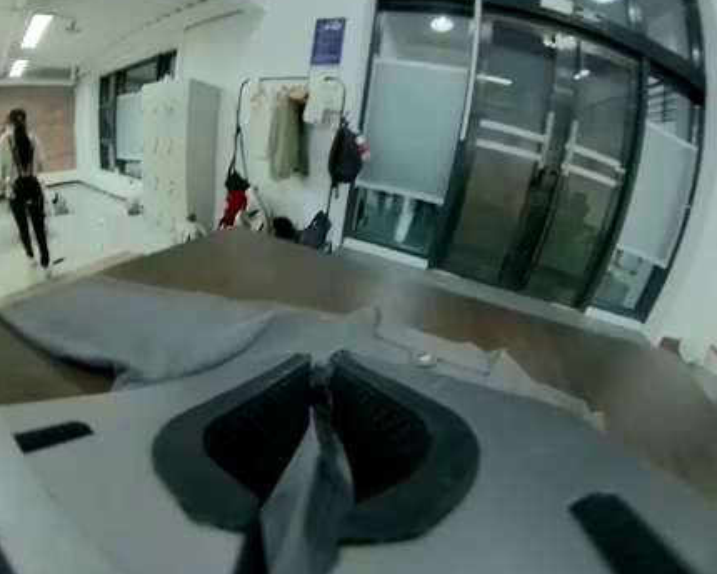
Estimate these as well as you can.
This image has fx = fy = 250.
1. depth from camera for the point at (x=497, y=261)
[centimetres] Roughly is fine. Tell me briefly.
From the viewpoint of this photo, the point at (x=497, y=261) is 232 centimetres away.
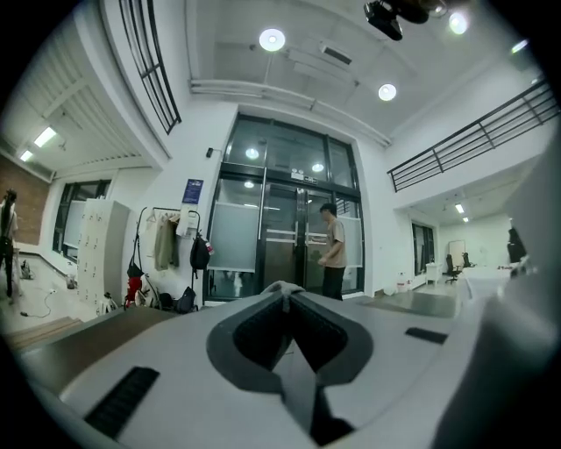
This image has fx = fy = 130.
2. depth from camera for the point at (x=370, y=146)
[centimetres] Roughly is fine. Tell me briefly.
From the viewpoint of this photo, the point at (x=370, y=146) is 351 centimetres away.
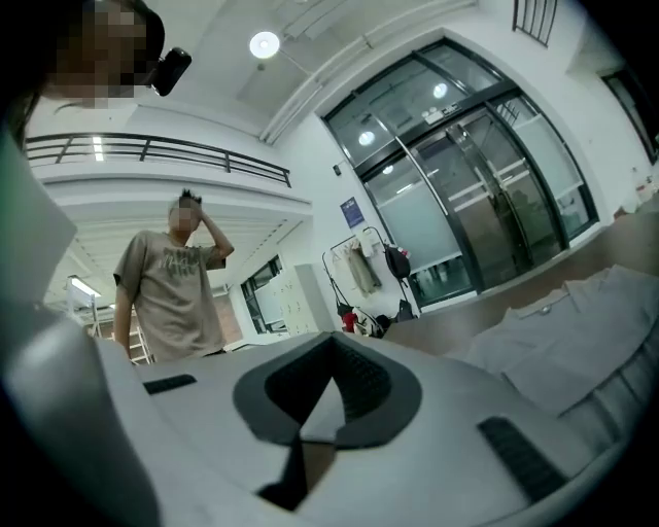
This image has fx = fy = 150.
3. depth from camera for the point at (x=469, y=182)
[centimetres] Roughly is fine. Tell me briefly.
From the viewpoint of this photo, the point at (x=469, y=182) is 165 centimetres away.
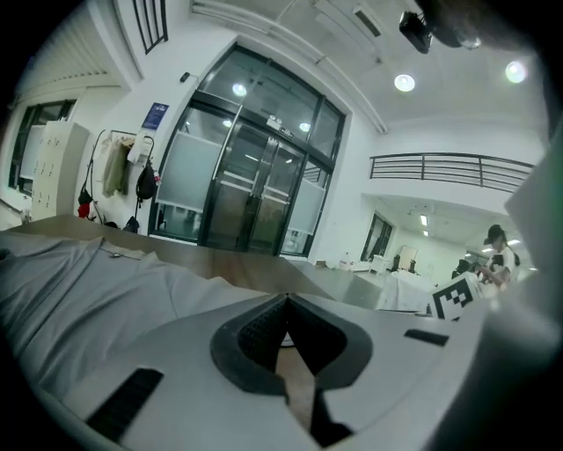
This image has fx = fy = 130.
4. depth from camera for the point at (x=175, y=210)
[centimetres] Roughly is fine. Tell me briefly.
From the viewpoint of this photo, the point at (x=175, y=210) is 194 centimetres away.
